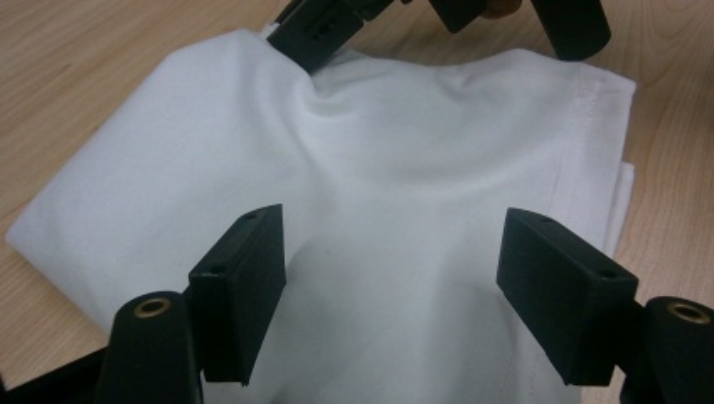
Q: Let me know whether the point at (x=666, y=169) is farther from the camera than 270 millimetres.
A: no
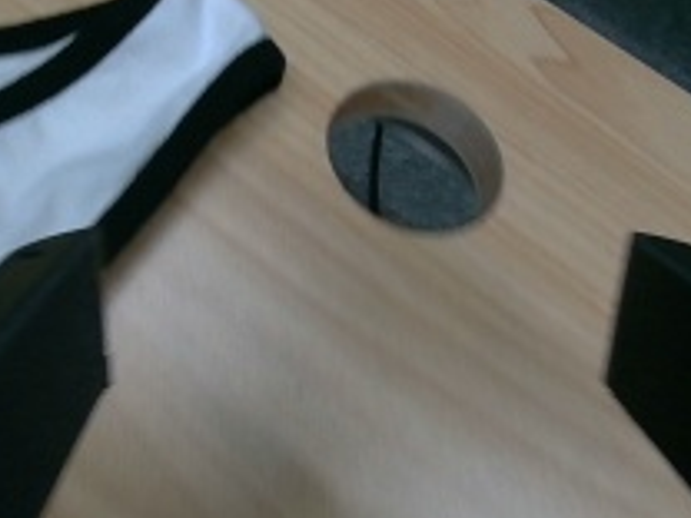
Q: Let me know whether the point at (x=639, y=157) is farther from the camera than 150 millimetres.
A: yes
